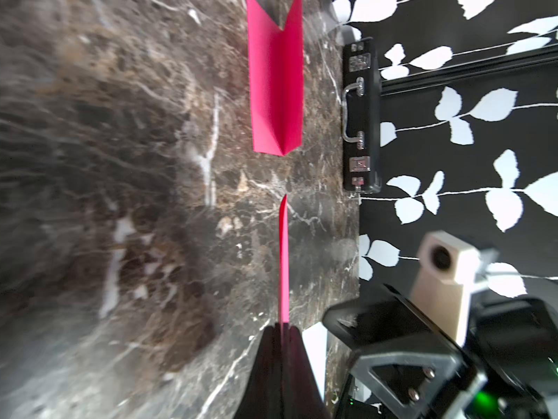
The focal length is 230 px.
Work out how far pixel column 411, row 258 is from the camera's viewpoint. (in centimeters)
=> 70.8 centimeters
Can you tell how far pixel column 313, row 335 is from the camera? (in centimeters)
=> 33.0 centimeters
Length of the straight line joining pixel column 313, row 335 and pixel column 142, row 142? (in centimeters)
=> 31.4 centimeters
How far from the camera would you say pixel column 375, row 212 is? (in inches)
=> 29.8 inches
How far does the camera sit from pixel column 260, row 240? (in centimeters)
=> 20.4 centimeters
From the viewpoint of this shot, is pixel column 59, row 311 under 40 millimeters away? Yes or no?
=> no
